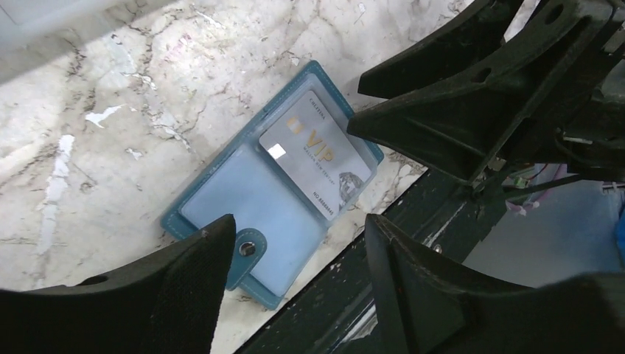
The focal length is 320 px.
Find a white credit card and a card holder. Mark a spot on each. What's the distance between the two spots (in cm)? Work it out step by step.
White credit card: at (304, 141), depth ≈ 23.0 cm
Card holder: at (246, 187), depth ≈ 21.2 cm
Difference in the image plane ≈ 5.0 cm
Depth difference = 23.0 − 21.2 = 1.8 cm
Distance = √(difference in the image plane² + depth difference²) = √(5.0² + 1.8²) = 5.3 cm
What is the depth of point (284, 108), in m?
0.221
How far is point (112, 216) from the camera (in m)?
0.181
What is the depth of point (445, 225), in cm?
34.4
